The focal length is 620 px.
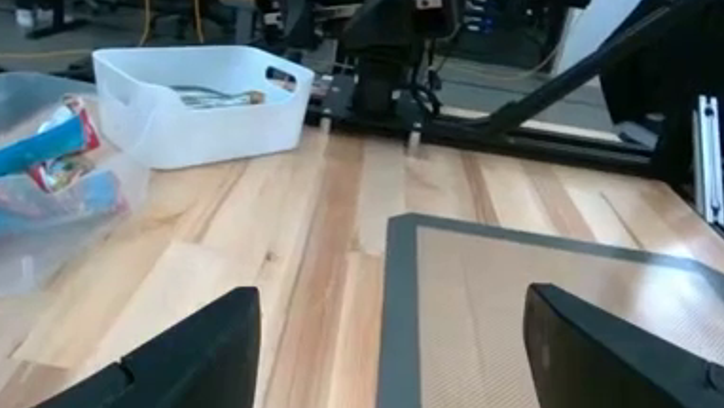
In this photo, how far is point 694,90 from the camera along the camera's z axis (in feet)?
2.32

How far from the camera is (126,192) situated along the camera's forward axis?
0.48 meters

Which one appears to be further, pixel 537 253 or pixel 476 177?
pixel 476 177

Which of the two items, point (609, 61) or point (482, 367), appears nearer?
point (482, 367)

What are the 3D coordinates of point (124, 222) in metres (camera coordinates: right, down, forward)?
(-0.183, 0.015, 0.466)

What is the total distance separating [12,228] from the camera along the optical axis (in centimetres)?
39.5

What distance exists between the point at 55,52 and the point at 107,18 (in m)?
1.08

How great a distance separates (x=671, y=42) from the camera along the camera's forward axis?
0.72 metres

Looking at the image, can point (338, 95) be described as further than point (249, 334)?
Yes

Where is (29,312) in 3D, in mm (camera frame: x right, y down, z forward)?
(-198, 64, 357)

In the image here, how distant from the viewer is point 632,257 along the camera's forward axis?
1.805 ft

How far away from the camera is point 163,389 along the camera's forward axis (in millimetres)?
67

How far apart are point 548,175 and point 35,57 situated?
3.60 meters

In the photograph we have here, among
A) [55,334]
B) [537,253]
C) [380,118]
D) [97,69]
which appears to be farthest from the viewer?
[380,118]

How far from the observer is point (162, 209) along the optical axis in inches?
19.49

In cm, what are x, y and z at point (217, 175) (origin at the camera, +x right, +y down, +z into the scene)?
(-13.7, -2.6, 57.5)

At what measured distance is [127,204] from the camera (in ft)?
1.58

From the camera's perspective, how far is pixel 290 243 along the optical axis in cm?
47.9

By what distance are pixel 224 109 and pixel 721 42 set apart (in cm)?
54.1

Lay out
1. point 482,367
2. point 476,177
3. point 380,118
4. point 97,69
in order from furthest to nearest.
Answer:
point 380,118 > point 476,177 > point 97,69 > point 482,367

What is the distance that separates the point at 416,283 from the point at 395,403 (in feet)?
0.42

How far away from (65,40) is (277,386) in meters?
4.17

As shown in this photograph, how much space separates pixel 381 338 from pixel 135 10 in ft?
15.52
